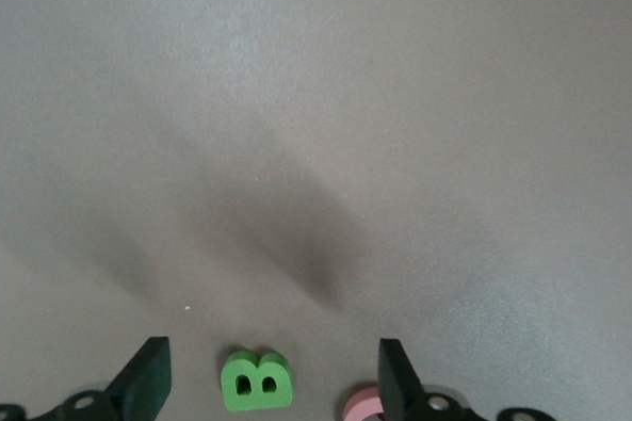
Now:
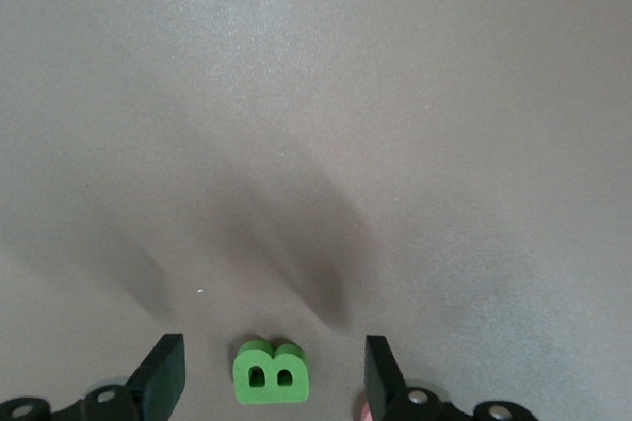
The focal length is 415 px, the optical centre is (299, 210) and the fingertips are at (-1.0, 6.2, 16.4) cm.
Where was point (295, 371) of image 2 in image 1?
[278, 378]
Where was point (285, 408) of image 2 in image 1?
[271, 413]
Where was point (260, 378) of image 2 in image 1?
[247, 386]
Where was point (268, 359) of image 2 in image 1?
[252, 368]
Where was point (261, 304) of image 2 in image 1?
[247, 312]
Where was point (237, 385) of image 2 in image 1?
[225, 393]
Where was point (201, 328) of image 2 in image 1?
[189, 334]
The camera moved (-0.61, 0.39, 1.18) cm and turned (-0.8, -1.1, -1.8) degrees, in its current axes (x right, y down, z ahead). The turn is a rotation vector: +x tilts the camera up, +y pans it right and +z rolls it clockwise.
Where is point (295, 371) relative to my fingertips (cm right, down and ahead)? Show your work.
Match in image 1: (278, 378)
Lens distortion: small
Corrected for the turn = (278, 378) rotated by (0.8, 1.1, 1.8) degrees = (281, 371)
Parallax in x = 281 - 295 = -14 px
Pixels from centre = 281 - 299 = -18 px
Depth = (focal length × move right - pixels from centre × move ahead) / parallax = (415 × (-0.61) - (-18) × 1.18) / (-14) = (-253.15 - (-21.24)) / (-14) = -231.91 / (-14) = 16.6 cm
Right of the camera = (x - centre x) × depth / focal length = (295 - 299) × 16.6 / 415 = -0.2 cm
Down from the camera = (y - centre y) × depth / focal length = (371 - 210) × 16.6 / 415 = 6.4 cm
Offset = (right, down, depth) - fingertips = (-0.2, 6.4, 16.6) - (-1.0, 6.2, 16.4) = (0.8, 0.2, 0.2) cm
Between the fingers? yes
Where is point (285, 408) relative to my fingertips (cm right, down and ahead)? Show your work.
Match in image 1: (271, 413)
Lens distortion: small
Corrected for the turn = (271, 413) rotated by (0.8, 1.1, 1.8) degrees = (273, 405)
Parallax in x = 273 - 285 = -12 px
Pixels from centre = 273 - 299 = -26 px
Depth = (focal length × move right - pixels from centre × move ahead) / parallax = (415 × (-0.61) - (-26) × 1.18) / (-12) = (-253.15 - (-30.68)) / (-12) = -222.47 / (-12) = 18.5 cm
Right of the camera = (x - centre x) × depth / focal length = (285 - 299) × 18.5 / 415 = -0.6 cm
Down from the camera = (y - centre y) × depth / focal length = (408 - 210) × 18.5 / 415 = 8.8 cm
Offset = (right, down, depth) - fingertips = (-0.6, 8.8, 18.5) - (-1.0, 6.2, 16.4) = (0.4, 2.6, 2.1) cm
Between the fingers? no
